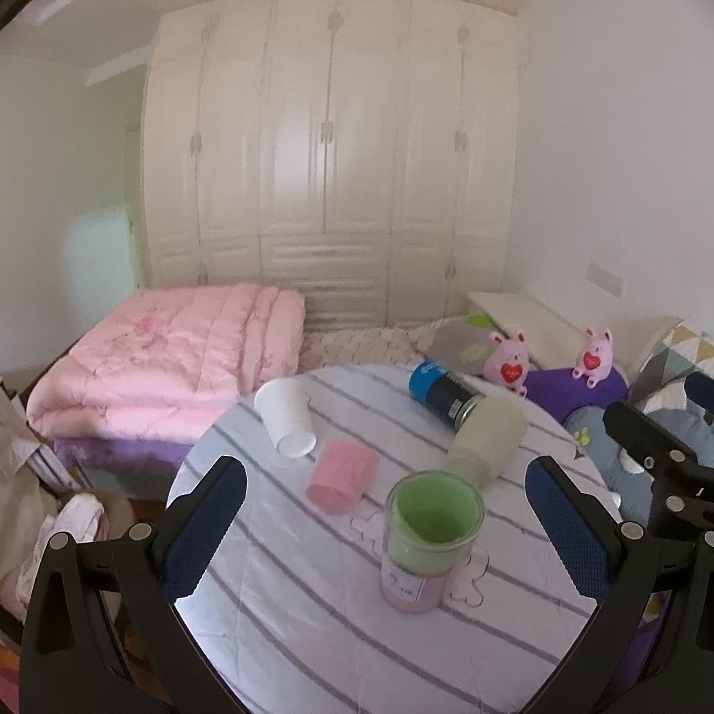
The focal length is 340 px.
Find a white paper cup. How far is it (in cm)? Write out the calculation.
Position in the image: (279, 402)
Opposite edges: (271, 381), (307, 453)
Size in pixels = sqrt((307 - 271)**2 + (453 - 381)**2) = 80 px
Real size ~ 10.3 cm
Distance from the camera = focal length * real size / size in pixels = 340 * 10.3 / 80 = 43.8 cm
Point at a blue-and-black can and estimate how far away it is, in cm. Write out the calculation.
Position in the image: (438, 388)
Opposite edges: (429, 410), (456, 374)
Size in pixels = sqrt((456 - 429)**2 + (410 - 374)**2) = 45 px
Real size ~ 6.3 cm
Distance from the camera = focal length * real size / size in pixels = 340 * 6.3 / 45 = 47.6 cm
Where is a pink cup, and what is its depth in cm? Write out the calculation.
Position in the image: (343, 474)
Opposite edges: (316, 464), (367, 490)
Size in pixels = sqrt((367 - 316)**2 + (490 - 464)**2) = 57 px
Real size ~ 5.9 cm
Distance from the camera = focal length * real size / size in pixels = 340 * 5.9 / 57 = 35.2 cm
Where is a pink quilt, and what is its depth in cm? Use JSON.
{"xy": [166, 363], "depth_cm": 85.2}
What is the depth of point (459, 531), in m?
0.230
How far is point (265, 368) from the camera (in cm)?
102.6
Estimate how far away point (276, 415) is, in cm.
39.5
